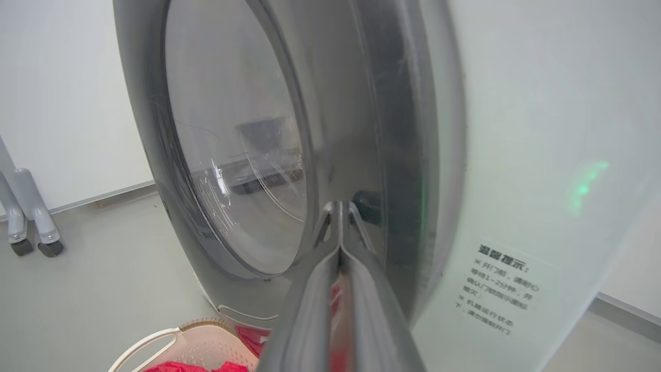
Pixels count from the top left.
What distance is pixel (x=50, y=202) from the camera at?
About 102.6 cm from the camera.
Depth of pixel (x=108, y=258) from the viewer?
I'd estimate 86.0 cm.
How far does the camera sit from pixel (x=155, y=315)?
It's 65.8 cm away.
